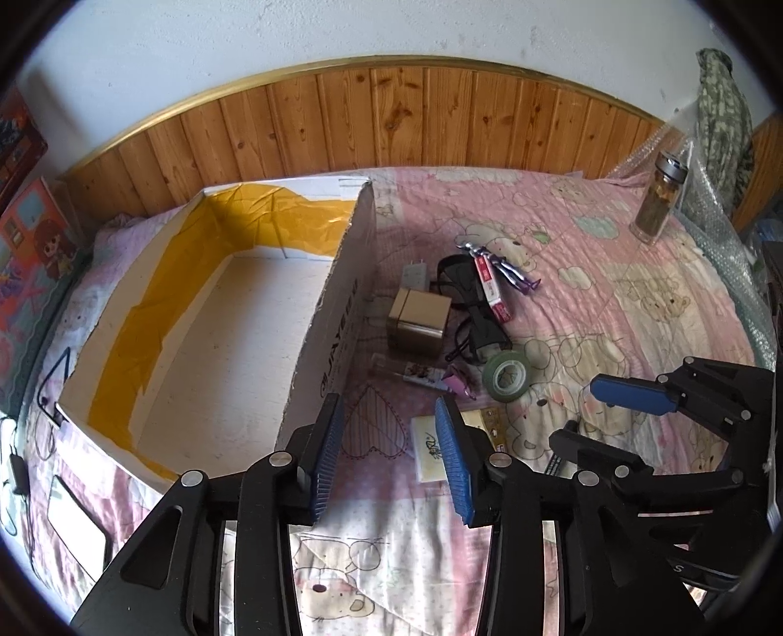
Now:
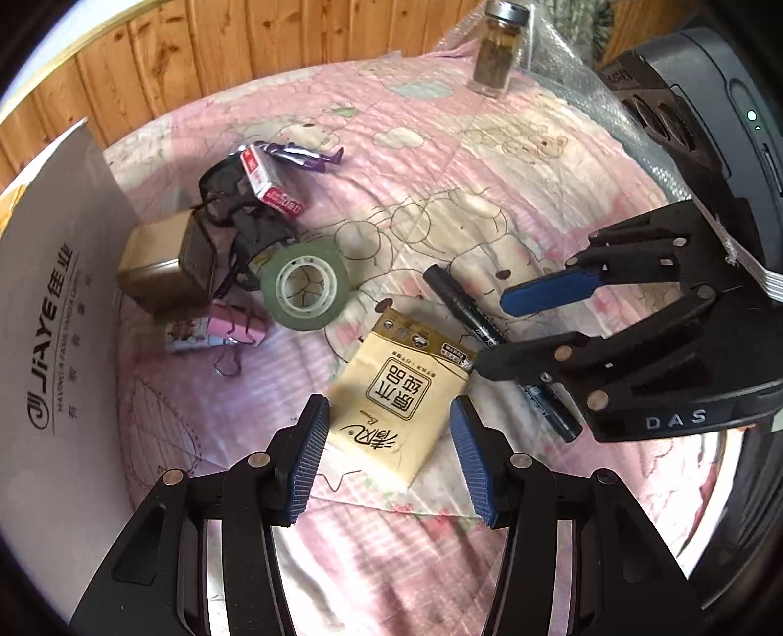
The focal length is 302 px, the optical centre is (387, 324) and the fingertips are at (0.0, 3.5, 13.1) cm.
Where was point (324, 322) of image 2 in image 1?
[508, 400]
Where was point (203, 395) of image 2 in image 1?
[422, 416]
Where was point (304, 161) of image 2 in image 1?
[515, 281]
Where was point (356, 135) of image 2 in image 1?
[547, 265]
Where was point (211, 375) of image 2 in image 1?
[431, 406]
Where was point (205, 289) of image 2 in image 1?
[439, 350]
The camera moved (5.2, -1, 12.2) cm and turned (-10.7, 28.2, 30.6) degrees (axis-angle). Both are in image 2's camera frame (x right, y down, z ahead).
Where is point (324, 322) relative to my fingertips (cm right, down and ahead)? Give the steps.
Same point in image 1: (508, 400)
Lens distortion: too large to triangulate
Depth ≈ 16.4 cm
Right of the camera = (x - centre x) · depth / focal length = (324 - 387) · 16.4 / 302 = -3.4 cm
Down from the camera = (y - centre y) · depth / focal length = (322 - 324) · 16.4 / 302 = -0.1 cm
From the fingertips = (right, down, depth) - fingertips = (-3.4, -0.1, 16.4) - (0.0, 3.5, 13.1) = (-3.4, -3.6, 3.3) cm
Would closing now pinch that exact spot? no
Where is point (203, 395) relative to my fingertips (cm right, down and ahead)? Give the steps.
Same point in image 1: (422, 416)
Lens distortion: too large to triangulate
Depth ≈ 14.6 cm
Right of the camera ≈ -10.5 cm
Down from the camera ≈ 4.0 cm
From the fingertips = (right, down, depth) - fingertips = (-10.5, 4.0, 14.6) - (0.0, 3.5, 13.1) = (-10.5, 0.5, 1.5) cm
Would closing now pinch that exact spot? no
